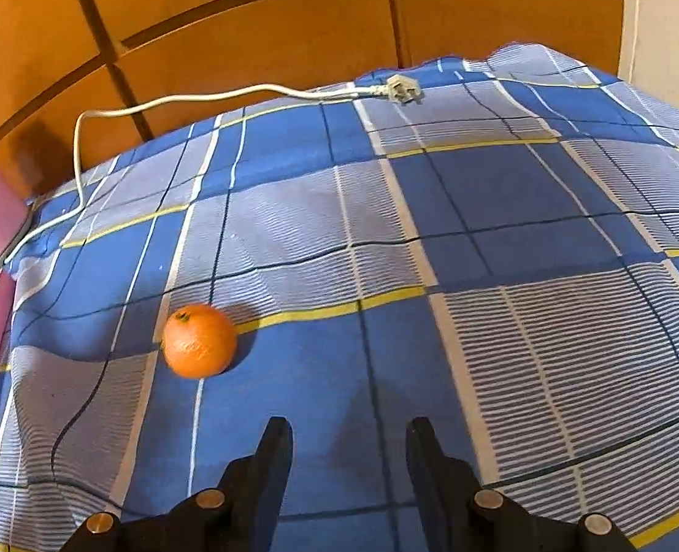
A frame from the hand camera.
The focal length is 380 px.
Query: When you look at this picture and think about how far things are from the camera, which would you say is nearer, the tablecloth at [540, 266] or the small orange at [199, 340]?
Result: the small orange
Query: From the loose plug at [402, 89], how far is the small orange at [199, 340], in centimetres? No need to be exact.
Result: 34cm
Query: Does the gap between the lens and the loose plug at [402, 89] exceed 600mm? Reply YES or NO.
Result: NO
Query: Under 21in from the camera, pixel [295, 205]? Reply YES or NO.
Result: YES
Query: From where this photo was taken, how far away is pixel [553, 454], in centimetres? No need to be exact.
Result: 13cm
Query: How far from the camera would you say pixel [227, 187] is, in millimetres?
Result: 326mm
